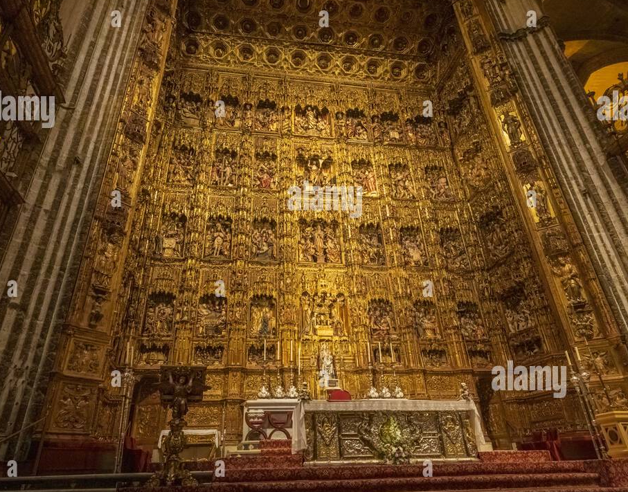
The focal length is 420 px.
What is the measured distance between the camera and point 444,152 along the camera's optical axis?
14877 millimetres

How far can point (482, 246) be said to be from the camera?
12.8m

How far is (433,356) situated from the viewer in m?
11.6

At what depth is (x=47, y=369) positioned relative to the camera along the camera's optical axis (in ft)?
22.1

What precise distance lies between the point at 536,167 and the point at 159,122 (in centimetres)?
1042

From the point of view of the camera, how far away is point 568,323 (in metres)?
8.79

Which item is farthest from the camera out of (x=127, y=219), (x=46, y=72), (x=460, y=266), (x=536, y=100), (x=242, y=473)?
(x=460, y=266)

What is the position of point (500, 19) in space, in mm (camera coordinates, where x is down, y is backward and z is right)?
(-6931, -12412, 5709)

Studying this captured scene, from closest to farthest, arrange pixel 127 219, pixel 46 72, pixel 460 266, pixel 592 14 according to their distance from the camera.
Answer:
pixel 46 72, pixel 127 219, pixel 460 266, pixel 592 14

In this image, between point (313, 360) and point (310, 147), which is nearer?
point (313, 360)

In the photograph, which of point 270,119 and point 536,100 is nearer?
point 536,100

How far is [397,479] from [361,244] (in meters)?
8.15

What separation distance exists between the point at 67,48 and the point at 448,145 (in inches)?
466

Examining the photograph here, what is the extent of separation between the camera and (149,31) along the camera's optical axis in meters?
10.8

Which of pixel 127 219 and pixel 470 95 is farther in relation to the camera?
pixel 470 95

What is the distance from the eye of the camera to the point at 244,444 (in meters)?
8.93

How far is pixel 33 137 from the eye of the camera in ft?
24.1

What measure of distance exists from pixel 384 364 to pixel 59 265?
796 cm

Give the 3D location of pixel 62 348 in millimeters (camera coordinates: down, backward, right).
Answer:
(1643, -6924, -4042)

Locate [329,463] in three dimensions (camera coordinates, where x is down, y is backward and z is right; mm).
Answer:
(3529, -6912, 270)

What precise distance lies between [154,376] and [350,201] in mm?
7556

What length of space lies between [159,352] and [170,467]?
6618mm

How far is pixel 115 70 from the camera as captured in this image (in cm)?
940
